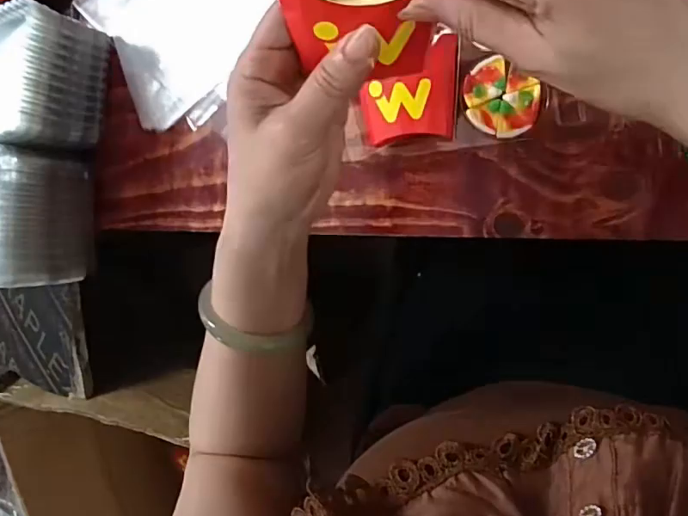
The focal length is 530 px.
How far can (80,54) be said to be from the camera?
0.43 meters

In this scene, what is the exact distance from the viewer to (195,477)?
32.2 centimetres

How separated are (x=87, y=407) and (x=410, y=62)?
1.650ft

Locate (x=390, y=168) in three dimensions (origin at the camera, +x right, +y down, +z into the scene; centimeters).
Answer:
(3.4, -6.6, 38.6)

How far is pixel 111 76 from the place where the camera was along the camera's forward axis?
48.0 centimetres

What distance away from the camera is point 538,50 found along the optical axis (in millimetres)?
170

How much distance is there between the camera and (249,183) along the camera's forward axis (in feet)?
0.81

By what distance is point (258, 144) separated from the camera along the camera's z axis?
0.24 meters

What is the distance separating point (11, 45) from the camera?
14.56 inches

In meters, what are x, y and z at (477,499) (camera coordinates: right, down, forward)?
(0.054, 0.106, 0.207)

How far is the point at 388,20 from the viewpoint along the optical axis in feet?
0.70

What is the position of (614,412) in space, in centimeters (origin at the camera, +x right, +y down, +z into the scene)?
(12.3, 7.5, 21.5)

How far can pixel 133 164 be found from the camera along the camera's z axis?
0.48 metres
